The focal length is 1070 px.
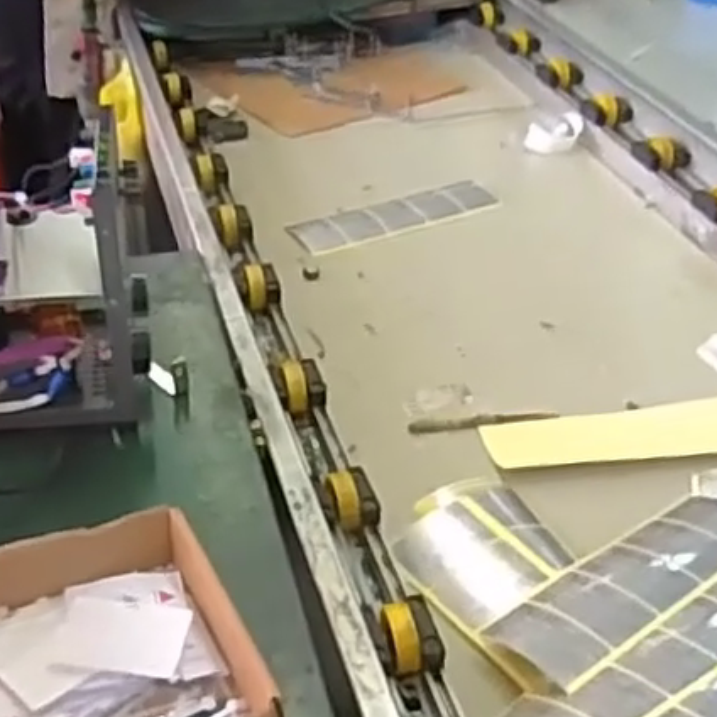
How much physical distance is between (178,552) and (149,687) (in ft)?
0.32

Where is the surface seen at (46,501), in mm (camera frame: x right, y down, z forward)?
(-236, 108, 787)

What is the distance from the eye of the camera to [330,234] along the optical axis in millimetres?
1340

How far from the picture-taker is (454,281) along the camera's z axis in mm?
1247

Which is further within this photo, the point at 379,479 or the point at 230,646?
the point at 379,479

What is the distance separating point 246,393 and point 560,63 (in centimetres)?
100.8

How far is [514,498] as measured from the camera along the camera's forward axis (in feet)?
3.05

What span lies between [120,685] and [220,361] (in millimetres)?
369

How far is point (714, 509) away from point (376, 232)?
1.919 feet

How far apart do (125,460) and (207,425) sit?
0.08 meters

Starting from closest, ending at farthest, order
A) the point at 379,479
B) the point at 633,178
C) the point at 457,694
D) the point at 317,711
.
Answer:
the point at 317,711
the point at 457,694
the point at 379,479
the point at 633,178

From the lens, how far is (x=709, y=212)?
1.31 meters

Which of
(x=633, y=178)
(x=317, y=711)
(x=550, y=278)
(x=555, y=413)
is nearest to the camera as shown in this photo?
(x=317, y=711)

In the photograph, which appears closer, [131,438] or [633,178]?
[131,438]

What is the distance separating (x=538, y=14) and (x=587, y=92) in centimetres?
32.3

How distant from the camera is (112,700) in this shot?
0.63m

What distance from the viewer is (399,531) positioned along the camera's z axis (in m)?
0.89

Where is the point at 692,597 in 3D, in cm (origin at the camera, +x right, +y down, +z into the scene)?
(23.8, 17.2, 78.9)

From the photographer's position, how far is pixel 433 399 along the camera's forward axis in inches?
41.42

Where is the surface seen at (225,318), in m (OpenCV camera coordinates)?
(-0.127, -0.038, 1.012)

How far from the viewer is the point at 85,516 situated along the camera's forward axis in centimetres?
78.2

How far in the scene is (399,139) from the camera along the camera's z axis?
5.246 feet
